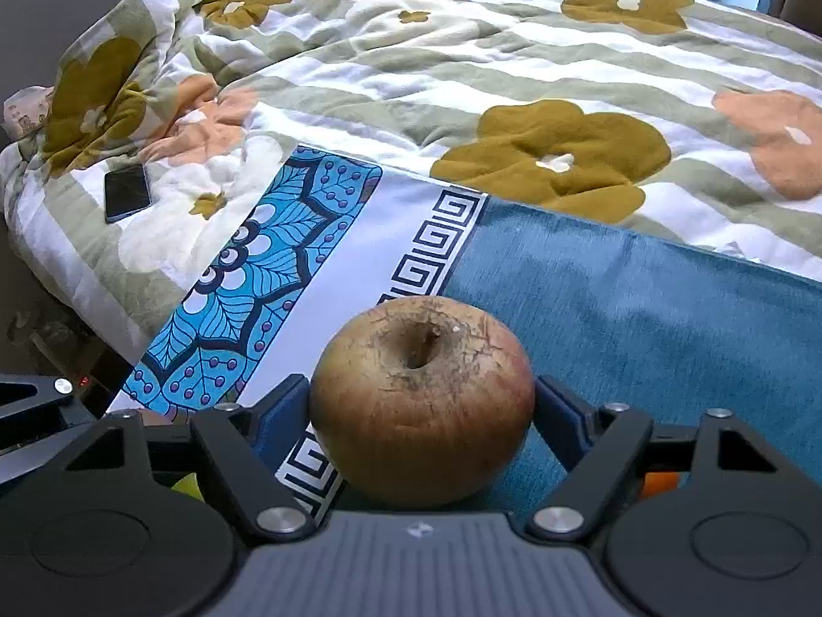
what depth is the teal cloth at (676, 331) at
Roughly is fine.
Approximately 0.19 m.
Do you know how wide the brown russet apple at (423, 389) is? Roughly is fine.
Approximately 0.06 m.
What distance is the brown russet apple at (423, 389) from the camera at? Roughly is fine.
Approximately 0.11 m.
